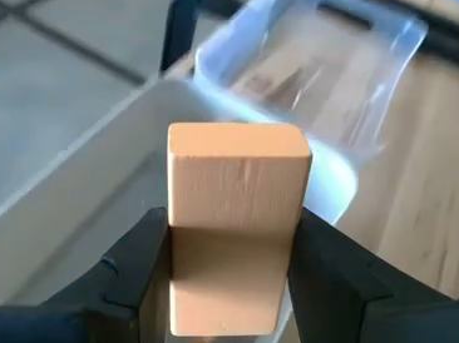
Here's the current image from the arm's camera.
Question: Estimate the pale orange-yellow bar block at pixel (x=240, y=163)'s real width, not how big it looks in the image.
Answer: 2.8 cm, roughly.

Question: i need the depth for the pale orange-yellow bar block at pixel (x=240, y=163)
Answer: 8.4 cm or so.

